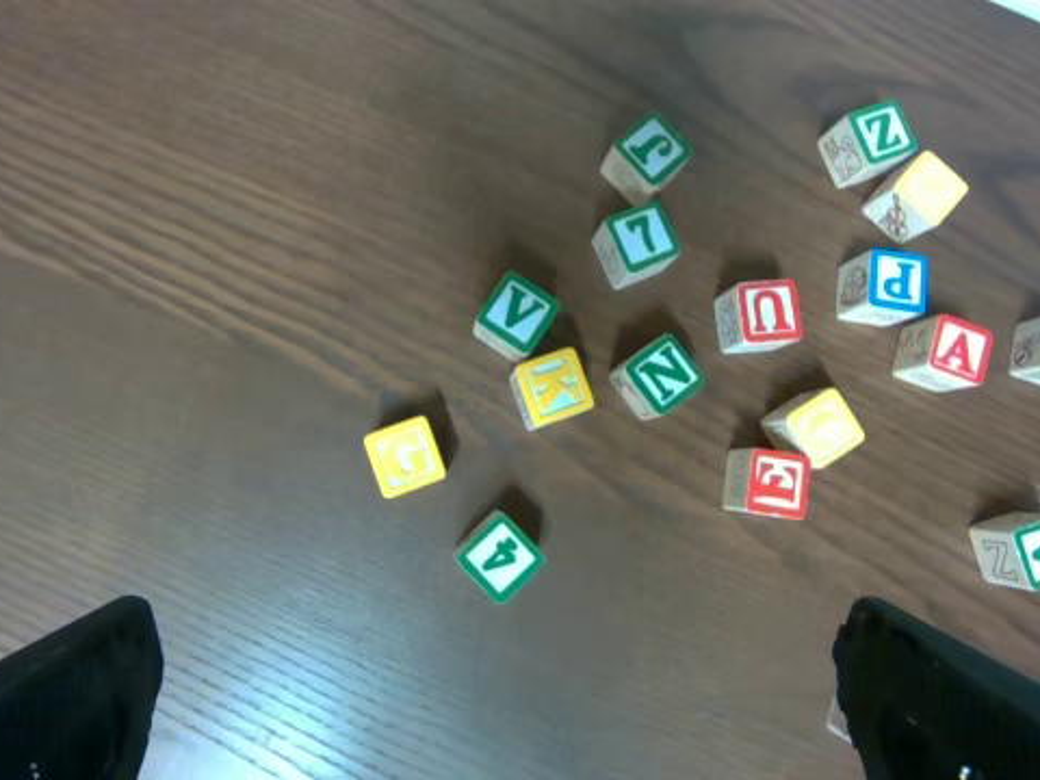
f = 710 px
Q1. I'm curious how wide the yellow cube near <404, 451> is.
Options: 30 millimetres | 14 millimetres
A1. 30 millimetres

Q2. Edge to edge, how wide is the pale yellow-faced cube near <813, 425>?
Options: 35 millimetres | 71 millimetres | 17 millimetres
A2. 35 millimetres

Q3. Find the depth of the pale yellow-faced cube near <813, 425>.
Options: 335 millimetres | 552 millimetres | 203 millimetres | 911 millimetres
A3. 335 millimetres

